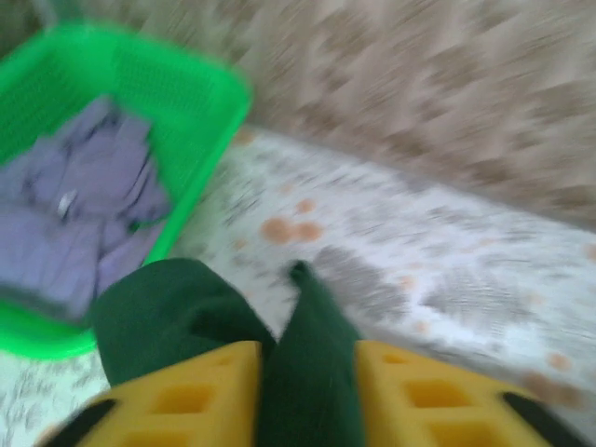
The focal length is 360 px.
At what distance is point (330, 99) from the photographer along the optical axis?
52.2cm

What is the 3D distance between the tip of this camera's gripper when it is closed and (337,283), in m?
0.36

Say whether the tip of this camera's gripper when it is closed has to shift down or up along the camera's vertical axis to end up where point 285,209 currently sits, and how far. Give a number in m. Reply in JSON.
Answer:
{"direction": "up", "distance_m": 0.055}

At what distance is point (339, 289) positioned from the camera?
44.5cm

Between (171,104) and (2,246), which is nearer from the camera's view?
(2,246)

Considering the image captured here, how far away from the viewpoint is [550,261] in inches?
20.83

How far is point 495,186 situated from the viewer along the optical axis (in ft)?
1.94

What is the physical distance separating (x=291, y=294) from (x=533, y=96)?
1.275 feet

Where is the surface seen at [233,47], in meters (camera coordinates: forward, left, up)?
(0.488, 0.092, 0.238)

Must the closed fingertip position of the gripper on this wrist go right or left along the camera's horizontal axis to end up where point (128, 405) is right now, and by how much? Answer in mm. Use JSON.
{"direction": "left", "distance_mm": 32}

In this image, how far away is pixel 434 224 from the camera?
52.2 cm

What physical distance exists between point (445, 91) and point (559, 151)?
0.19 metres

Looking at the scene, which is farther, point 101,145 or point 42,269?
point 101,145

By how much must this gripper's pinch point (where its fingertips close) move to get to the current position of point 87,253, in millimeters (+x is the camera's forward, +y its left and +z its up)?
(258, 211, 5)

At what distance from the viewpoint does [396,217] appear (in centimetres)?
51.6

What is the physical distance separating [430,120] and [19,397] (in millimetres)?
570

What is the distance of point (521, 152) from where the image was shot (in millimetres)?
523

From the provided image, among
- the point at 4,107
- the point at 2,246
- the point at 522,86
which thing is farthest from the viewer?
the point at 522,86

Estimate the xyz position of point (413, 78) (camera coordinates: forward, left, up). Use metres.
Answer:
(0.467, -0.145, 0.188)

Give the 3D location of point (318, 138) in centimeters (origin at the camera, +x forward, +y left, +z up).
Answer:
(58.4, -2.9, 13.8)

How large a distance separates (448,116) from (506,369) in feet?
1.10

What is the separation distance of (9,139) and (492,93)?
584mm

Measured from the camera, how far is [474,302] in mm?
471

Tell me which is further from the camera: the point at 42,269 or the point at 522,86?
the point at 522,86

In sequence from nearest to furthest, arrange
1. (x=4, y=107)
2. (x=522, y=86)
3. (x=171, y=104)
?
(x=4, y=107) → (x=522, y=86) → (x=171, y=104)

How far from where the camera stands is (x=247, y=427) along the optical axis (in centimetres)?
7.6

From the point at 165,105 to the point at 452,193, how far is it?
0.45m
